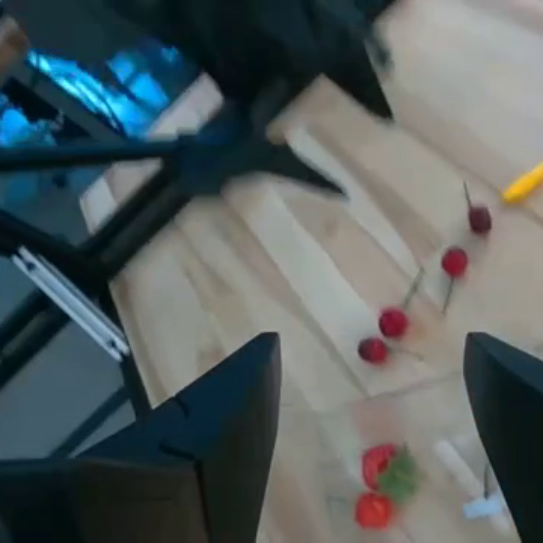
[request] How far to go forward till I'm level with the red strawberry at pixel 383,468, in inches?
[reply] 6.4 in forward.
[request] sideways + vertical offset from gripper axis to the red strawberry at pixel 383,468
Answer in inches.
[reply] 0.7 in right / 7.2 in down.
